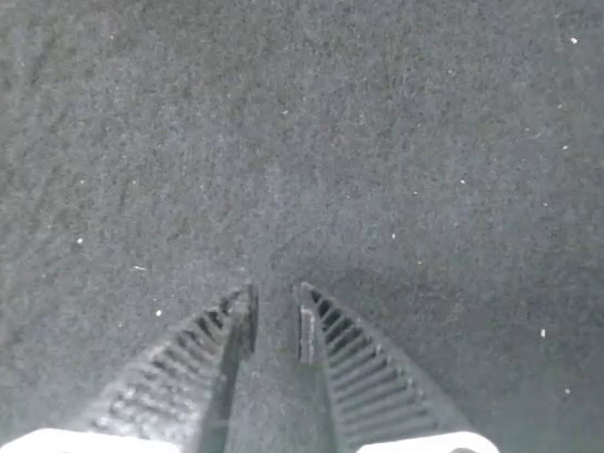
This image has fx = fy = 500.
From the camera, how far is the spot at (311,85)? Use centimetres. The depth is 14.7 centimetres.
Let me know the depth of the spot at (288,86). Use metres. The depth is 0.148 metres.
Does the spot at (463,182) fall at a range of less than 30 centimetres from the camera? yes
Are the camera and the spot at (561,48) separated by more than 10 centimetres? yes
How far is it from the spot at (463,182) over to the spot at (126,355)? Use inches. That's roughly 4.4 inches.
